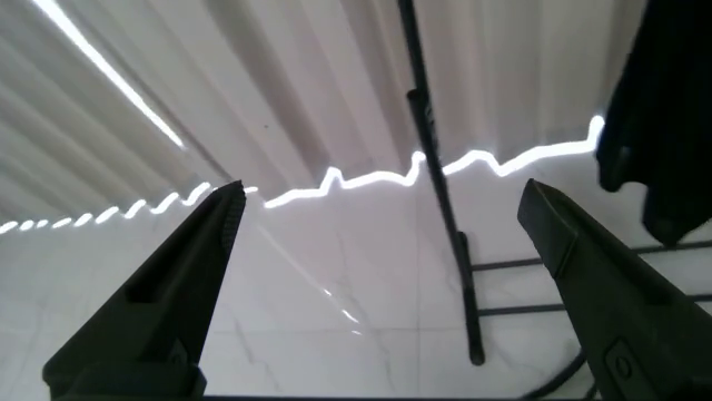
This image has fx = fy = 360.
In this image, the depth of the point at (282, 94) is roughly 1.15 m.
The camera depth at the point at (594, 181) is 1.08 m.
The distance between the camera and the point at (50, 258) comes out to 1.77 m.
